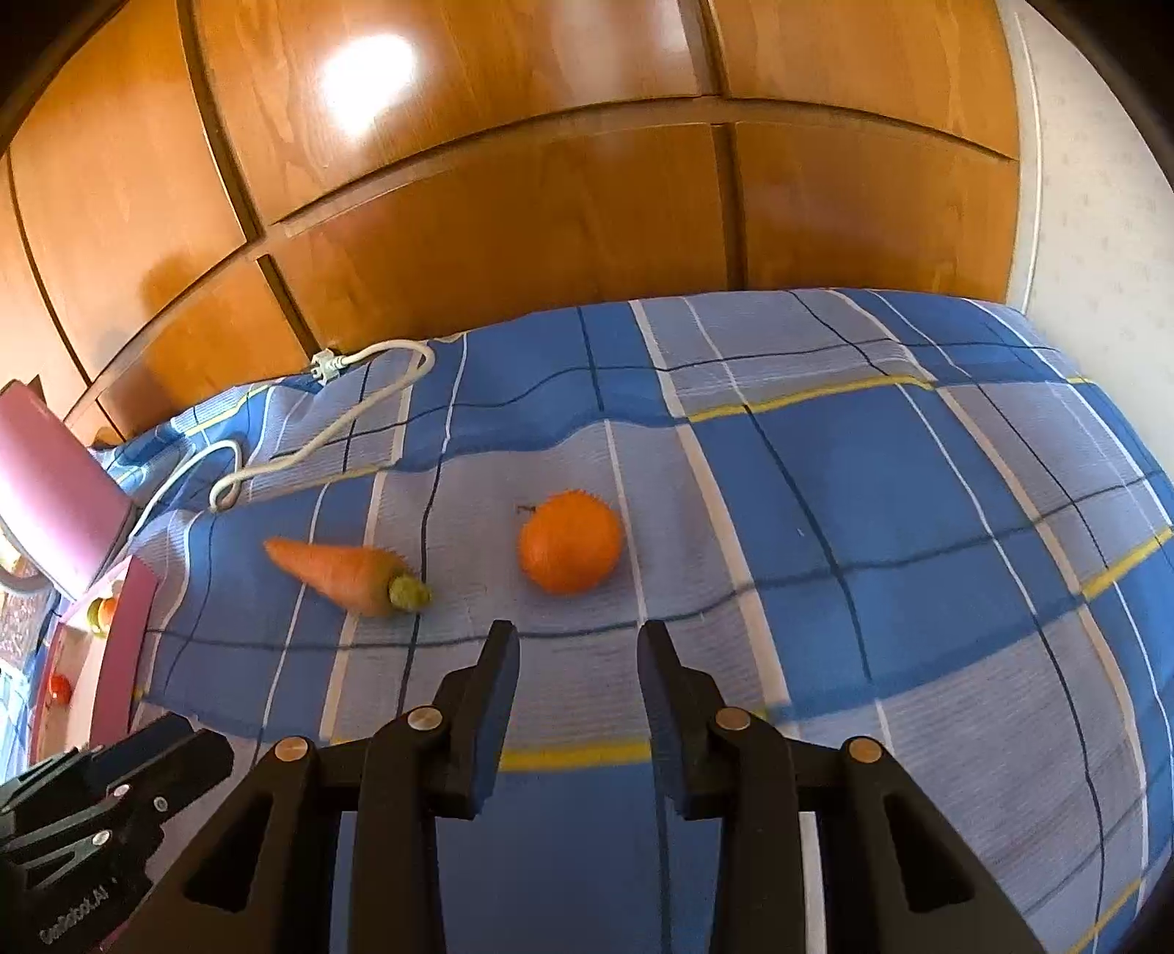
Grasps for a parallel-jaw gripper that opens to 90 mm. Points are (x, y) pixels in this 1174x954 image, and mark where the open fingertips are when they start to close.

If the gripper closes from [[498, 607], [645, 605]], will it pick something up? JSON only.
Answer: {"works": false, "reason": "slips"}

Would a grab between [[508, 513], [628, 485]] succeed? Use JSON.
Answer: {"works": false, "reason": "misses"}

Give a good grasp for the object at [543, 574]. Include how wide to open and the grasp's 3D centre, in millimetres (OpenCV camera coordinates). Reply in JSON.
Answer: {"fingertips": [[512, 547], [647, 544]], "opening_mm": 55, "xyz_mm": [0, 13, 178]}

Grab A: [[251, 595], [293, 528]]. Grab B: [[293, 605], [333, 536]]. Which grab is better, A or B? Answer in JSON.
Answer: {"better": "B", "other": "slips"}

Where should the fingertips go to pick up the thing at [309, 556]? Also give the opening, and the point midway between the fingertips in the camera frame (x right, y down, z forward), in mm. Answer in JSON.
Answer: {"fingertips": [[317, 622], [358, 542]], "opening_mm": 47, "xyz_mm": [-115, 33, 194]}

